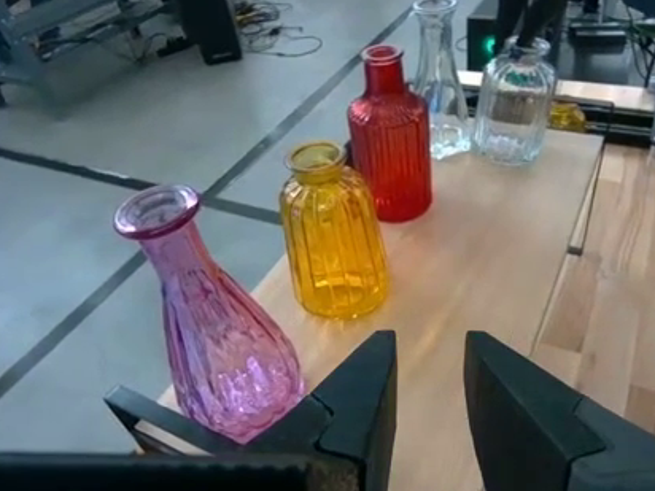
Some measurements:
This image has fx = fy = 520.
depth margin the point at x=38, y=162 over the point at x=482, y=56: 69.3 cm
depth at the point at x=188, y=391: 26.1 cm
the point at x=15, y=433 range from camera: 158.8 cm
